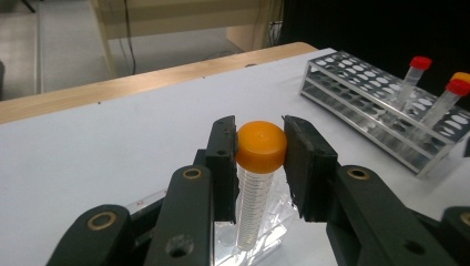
> In the real world, how wide is the orange cap located at [262, 136]?
0.8 in
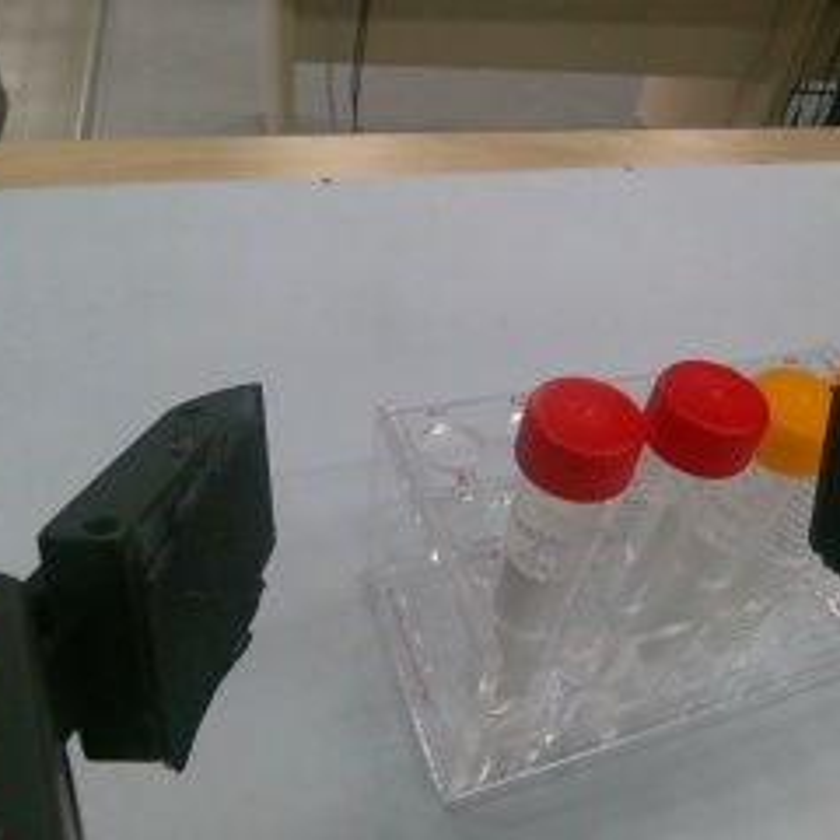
> In the real world, how wide is the red cap located at [582, 435]?
0.8 in
